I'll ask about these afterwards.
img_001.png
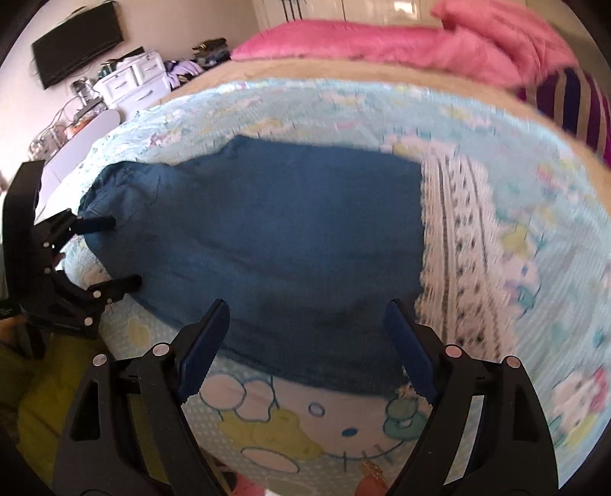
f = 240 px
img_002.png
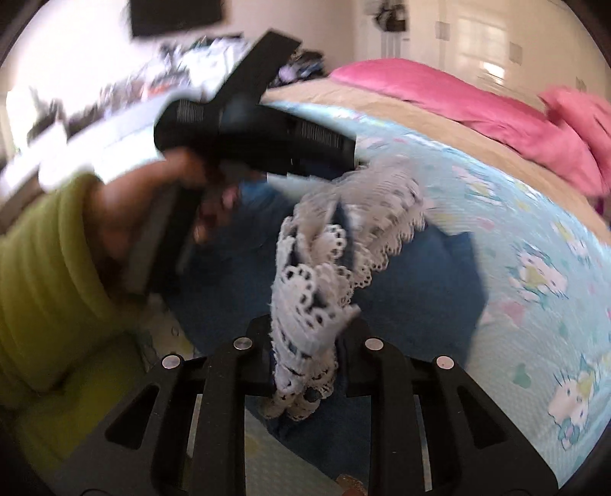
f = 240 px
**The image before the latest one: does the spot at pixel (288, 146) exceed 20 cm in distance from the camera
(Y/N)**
Y

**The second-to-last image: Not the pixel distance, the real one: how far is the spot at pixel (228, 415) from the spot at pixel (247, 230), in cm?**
13.6 cm

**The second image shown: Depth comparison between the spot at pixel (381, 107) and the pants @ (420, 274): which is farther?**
the spot at pixel (381, 107)

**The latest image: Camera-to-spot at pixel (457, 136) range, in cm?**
49.3 cm

